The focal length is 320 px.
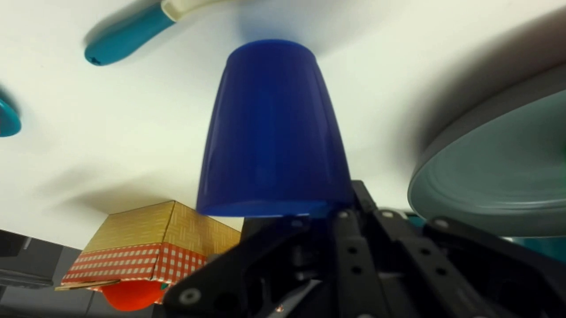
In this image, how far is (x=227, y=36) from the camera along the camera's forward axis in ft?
0.606

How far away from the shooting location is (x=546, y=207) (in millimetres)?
324

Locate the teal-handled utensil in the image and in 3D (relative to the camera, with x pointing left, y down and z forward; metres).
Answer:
(128, 39), at (0.086, -0.066, 0.178)

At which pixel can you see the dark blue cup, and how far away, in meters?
(272, 128), 0.138 meters

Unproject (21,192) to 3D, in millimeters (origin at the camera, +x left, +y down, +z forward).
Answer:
(336, 41, 412)

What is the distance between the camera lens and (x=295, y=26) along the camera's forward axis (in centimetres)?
17.6

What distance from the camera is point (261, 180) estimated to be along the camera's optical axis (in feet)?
0.420

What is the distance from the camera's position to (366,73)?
8.00 inches

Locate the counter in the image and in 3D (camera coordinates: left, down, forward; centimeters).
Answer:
[133, 105], at (11.5, -4.1, 24.5)

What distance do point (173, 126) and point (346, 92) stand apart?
142mm

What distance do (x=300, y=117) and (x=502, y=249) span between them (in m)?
0.089

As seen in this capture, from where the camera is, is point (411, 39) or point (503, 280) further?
point (411, 39)

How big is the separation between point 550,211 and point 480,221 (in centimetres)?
6.2

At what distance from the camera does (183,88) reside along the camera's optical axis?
0.735ft

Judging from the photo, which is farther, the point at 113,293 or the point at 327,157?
the point at 113,293

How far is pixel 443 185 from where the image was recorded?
1.038 ft

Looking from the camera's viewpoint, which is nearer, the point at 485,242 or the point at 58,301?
the point at 485,242

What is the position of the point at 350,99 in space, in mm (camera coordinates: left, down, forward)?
(-45, -43, 226)

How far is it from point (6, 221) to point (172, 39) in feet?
1.764

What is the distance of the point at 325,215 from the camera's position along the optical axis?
0.464 feet
